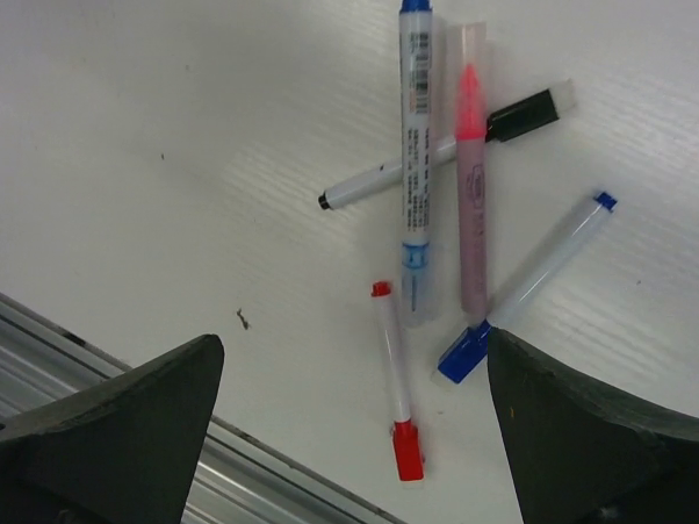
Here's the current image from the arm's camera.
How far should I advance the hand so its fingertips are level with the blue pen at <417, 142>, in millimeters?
71 millimeters
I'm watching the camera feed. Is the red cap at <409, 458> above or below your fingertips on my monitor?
Below
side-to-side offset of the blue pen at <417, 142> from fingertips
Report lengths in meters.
Right by 0.024 meters
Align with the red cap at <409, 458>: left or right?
Right
